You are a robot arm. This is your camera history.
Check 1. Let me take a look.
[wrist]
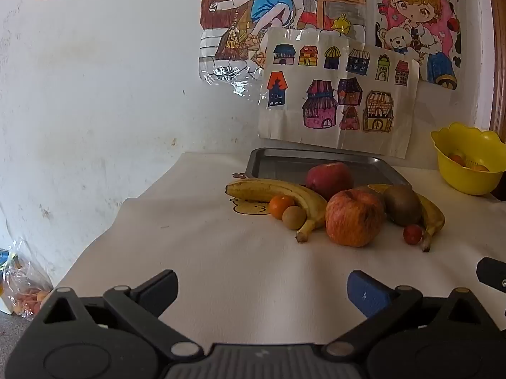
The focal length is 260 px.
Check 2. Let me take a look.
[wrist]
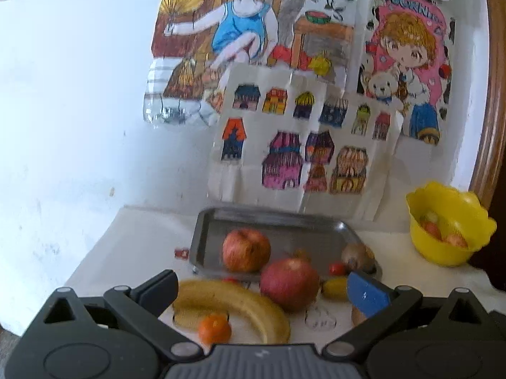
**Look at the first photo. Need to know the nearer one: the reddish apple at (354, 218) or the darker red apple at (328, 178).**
the reddish apple

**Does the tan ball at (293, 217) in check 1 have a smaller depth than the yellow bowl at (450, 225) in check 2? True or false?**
true

